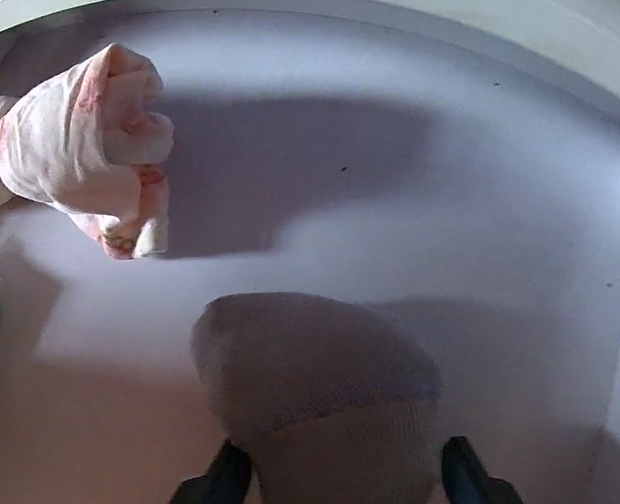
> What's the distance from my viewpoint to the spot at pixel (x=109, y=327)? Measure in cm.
13 cm
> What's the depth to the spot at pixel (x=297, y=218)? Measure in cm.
14 cm
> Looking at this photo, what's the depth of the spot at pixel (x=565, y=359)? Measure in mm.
125 mm
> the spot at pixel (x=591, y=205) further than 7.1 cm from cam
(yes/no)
Yes
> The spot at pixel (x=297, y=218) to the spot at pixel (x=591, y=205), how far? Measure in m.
0.13 m
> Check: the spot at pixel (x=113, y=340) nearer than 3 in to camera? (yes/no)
No
